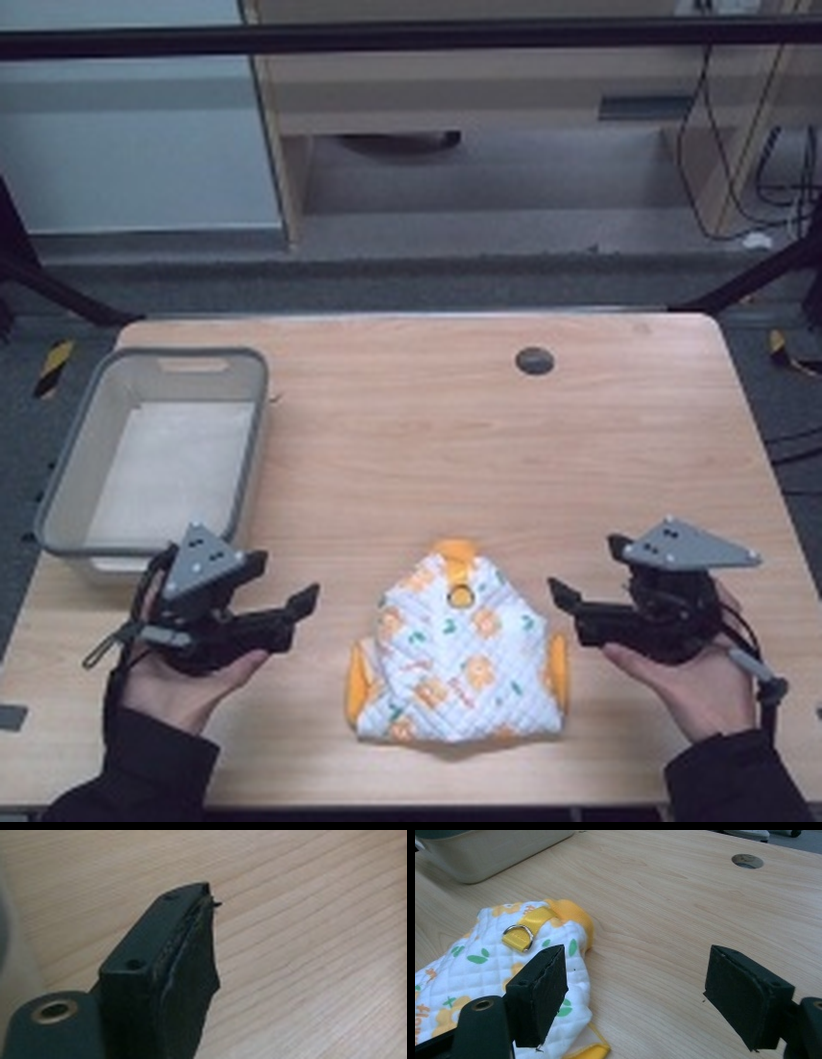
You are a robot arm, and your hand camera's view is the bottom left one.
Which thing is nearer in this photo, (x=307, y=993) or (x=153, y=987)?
(x=153, y=987)

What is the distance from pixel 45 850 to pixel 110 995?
0.21m

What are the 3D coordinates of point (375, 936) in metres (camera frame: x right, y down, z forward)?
(0.082, -0.003, 0.221)

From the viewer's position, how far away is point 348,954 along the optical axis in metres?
0.22

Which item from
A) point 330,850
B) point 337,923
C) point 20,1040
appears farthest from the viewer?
point 330,850

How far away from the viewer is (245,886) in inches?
9.58

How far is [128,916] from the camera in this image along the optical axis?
0.784 feet

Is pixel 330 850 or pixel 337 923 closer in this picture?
pixel 337 923

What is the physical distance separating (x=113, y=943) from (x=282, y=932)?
78 mm

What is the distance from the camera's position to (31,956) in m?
0.23

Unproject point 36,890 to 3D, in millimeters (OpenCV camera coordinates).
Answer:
(-80, -27, 252)

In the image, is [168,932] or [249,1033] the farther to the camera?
[249,1033]

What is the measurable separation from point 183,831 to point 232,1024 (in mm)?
116

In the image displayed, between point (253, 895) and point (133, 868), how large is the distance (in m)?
0.06

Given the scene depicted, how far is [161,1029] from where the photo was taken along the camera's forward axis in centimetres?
7.5

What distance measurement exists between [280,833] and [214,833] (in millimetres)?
37

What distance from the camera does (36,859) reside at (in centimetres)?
26.3

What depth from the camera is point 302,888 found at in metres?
0.24

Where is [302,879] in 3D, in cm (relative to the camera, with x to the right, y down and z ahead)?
(5.1, -3.3, 24.3)

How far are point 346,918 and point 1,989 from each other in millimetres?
150

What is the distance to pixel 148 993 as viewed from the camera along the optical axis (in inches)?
2.85

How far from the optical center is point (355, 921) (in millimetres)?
226

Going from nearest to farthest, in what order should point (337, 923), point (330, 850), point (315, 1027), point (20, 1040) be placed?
point (20, 1040) < point (315, 1027) < point (337, 923) < point (330, 850)
